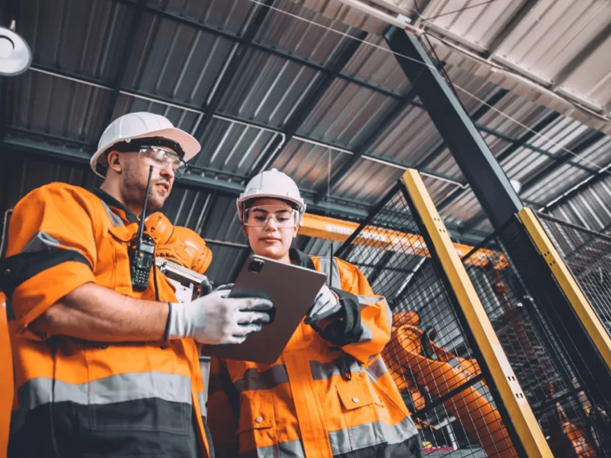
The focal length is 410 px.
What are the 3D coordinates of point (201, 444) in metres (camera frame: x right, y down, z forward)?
(-0.35, 0.73, 1.40)

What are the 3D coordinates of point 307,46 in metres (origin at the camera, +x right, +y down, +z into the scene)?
(0.03, -2.82, 6.39)

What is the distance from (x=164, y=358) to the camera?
142cm

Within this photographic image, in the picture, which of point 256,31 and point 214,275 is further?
point 214,275

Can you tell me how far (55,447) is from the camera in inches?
44.2

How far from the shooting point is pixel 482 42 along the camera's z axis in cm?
498

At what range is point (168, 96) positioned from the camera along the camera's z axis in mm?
6567

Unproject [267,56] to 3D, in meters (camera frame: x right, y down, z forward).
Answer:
(-0.58, -2.64, 6.34)

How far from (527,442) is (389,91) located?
6.39 metres

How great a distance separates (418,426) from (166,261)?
236cm

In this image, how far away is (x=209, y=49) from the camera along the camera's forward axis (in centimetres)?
609

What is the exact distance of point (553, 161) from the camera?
30.5 feet

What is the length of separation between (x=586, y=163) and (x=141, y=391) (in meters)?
10.6

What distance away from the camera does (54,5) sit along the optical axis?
5220 millimetres

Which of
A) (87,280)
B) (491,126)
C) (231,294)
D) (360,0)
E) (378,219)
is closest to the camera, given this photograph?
(87,280)

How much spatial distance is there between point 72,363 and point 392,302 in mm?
2645

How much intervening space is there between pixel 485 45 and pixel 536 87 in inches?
37.1

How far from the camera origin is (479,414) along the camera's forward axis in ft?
10.4

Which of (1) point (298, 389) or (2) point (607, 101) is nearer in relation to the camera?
(1) point (298, 389)

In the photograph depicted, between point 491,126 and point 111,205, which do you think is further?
point 491,126

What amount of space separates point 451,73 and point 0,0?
676 centimetres

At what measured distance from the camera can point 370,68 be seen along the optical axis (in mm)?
6896

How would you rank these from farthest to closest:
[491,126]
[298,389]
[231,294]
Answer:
[491,126] > [298,389] > [231,294]
